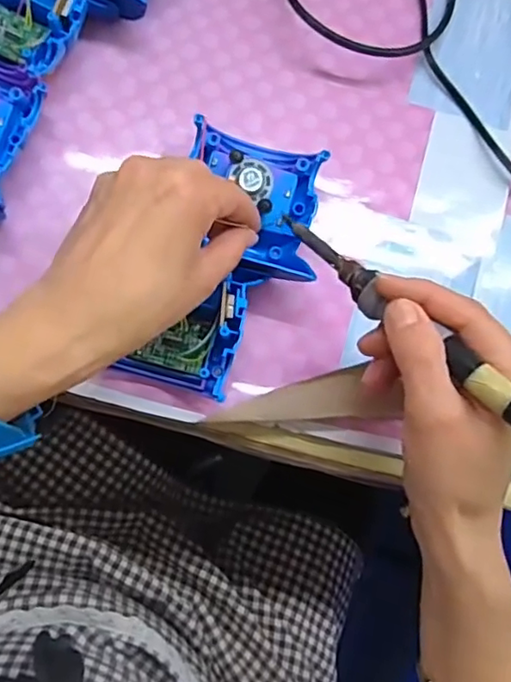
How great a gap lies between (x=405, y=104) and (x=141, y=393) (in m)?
0.257

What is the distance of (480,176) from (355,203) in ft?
0.274

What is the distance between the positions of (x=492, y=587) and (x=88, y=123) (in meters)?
0.344

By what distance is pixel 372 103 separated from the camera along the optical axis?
38.9 centimetres

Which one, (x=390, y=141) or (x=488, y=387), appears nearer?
(x=488, y=387)

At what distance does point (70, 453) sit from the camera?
0.511 meters

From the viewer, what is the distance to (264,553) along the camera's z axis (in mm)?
552

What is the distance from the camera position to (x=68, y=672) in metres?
0.333

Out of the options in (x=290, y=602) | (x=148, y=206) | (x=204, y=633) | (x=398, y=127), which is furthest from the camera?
(x=290, y=602)

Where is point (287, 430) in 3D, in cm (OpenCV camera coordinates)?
(1.8, 5.2, 35.1)

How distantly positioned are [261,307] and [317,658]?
34.0cm

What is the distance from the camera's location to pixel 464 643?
292mm

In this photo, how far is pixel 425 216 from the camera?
37.6 cm

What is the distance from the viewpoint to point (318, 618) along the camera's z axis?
53.8cm

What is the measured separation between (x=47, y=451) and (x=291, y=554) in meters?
0.239

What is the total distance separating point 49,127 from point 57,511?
303 millimetres

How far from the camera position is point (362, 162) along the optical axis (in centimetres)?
38.2

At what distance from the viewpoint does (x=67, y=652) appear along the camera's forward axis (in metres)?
0.331

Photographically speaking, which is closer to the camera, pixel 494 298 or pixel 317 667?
pixel 494 298

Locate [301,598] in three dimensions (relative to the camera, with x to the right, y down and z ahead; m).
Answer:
(0.039, 0.226, 0.537)

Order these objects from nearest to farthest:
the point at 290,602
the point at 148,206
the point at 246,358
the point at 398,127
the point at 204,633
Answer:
the point at 148,206
the point at 246,358
the point at 398,127
the point at 204,633
the point at 290,602

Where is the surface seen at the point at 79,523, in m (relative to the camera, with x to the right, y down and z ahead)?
(-0.147, 0.150, 0.487)

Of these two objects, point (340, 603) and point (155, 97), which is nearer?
point (155, 97)
